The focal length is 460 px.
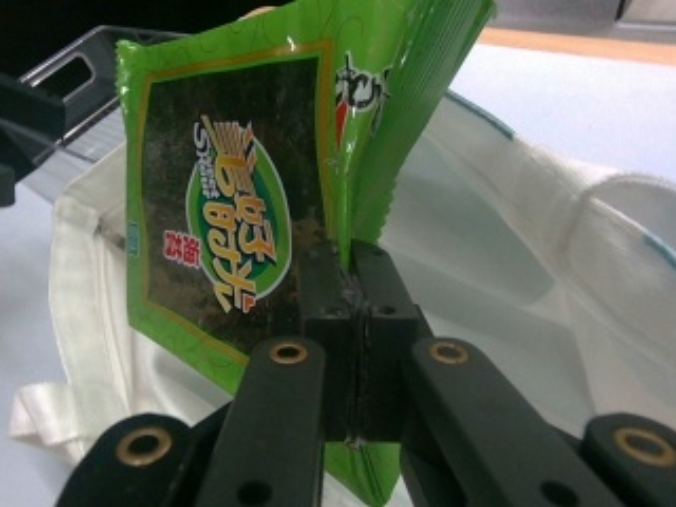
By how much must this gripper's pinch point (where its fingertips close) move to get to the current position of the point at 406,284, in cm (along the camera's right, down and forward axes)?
(4.0, 0.9, 15.7)

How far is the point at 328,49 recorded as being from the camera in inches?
3.75

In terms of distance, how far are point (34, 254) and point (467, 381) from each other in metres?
0.410

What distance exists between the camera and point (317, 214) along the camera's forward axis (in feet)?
0.349

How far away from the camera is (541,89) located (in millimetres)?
359

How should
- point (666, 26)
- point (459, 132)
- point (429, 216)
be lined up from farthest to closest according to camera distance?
1. point (666, 26)
2. point (429, 216)
3. point (459, 132)

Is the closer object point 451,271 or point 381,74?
point 381,74

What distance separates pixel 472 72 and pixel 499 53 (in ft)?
0.107

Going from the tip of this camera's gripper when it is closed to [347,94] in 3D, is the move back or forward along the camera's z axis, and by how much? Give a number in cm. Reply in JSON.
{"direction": "back", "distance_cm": 1.8}

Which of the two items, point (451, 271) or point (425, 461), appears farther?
point (451, 271)

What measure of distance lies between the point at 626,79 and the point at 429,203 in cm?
22.5

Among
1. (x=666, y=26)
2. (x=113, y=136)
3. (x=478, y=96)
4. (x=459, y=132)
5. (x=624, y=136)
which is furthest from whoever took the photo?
(x=666, y=26)

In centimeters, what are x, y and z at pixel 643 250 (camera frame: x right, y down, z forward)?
(7.1, -0.1, 11.2)

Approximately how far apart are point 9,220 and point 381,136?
44.4 centimetres

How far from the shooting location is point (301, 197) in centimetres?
11.0

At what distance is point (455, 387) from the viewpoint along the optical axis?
6.5cm

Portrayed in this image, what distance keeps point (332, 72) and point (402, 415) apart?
6.8 centimetres

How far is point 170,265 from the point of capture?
16.6 cm

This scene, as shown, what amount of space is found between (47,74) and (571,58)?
524mm

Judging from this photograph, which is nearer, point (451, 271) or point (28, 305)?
point (451, 271)

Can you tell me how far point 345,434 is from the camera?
0.082 m

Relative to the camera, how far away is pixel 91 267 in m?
0.230

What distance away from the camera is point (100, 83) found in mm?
508

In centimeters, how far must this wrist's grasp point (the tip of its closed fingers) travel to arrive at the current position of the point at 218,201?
5.1

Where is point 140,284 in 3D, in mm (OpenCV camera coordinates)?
(-81, 12, 181)

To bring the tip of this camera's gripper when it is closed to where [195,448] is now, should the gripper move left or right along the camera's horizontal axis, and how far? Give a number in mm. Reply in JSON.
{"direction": "left", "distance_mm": 17}

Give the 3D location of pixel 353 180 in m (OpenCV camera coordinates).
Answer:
(0.003, -0.016, 0.099)
